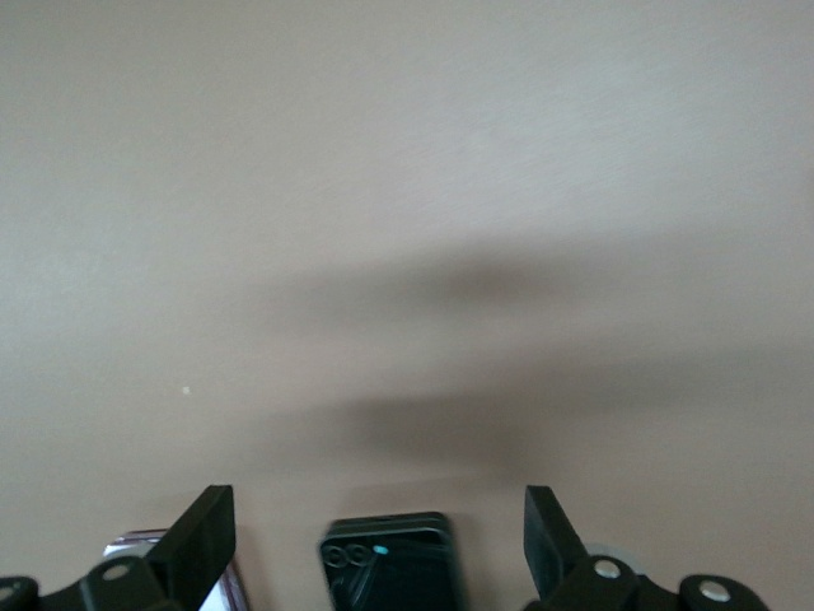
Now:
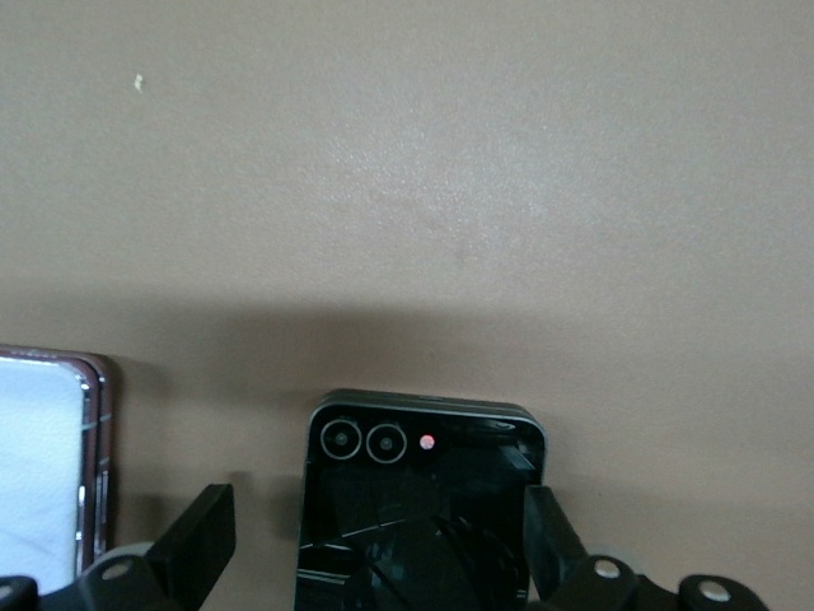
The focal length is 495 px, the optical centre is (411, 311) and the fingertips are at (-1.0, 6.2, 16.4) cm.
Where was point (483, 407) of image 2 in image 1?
[410, 522]
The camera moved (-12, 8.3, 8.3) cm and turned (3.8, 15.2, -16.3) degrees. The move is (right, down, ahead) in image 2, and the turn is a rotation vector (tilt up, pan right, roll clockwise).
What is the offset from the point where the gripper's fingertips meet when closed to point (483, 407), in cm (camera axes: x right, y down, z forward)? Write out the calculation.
Same point in image 1: (410, 522)
Lens distortion: small
With the camera's turn undone = (410, 522) rotated by (-3.8, -15.2, 16.3) degrees = (204, 545)
Parallax in x = 204 − 483 = -279 px
Pixels from centre = 204 − 411 = -207 px
Depth = (focal length × move right − pixels from centre × move ahead) / parallax = (495 × (-12) − (-207) × 8.3) / (-279) = (-5940 − (-1718.1)) / (-279) = -4221.9 / (-279) = 15.1 cm
Right of the camera = (x − centre x) × depth / focal length = (483 − 411) × 15.1 / 495 = 2.2 cm
Down from the camera = (y − centre y) × depth / focal length = (407 − 311) × 15.1 / 495 = 2.9 cm
From the fingertips = (right, down, depth) − fingertips = (2.2, 2.9, 15.1) − (-1.0, 6.2, 16.4) = (3.2, -3.3, -1.3) cm
Between the fingers? no
